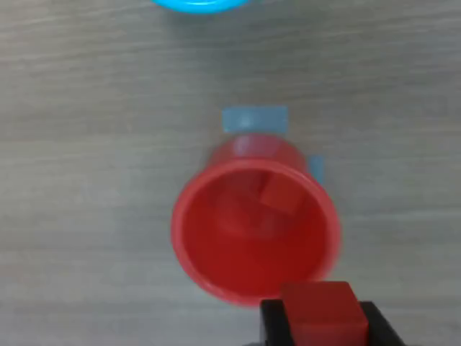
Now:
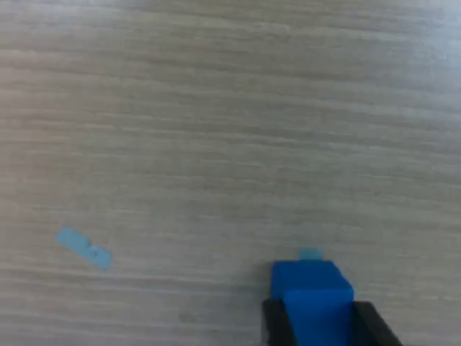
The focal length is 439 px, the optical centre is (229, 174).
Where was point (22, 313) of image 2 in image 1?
out of view
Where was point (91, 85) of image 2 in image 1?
out of view
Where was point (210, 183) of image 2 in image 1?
out of view
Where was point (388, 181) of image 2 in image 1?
out of view
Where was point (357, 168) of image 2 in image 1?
out of view
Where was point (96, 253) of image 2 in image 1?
out of view
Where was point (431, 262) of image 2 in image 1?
out of view
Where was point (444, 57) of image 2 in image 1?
out of view
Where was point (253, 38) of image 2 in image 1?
out of view
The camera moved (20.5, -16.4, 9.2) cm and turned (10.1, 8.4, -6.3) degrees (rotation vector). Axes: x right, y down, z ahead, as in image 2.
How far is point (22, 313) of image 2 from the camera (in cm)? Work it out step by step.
In image 1: out of view, so can't triangulate
Depth ≈ 18.6 cm
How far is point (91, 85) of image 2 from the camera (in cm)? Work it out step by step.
In image 1: out of view, so can't triangulate
Depth ≈ 16.6 cm
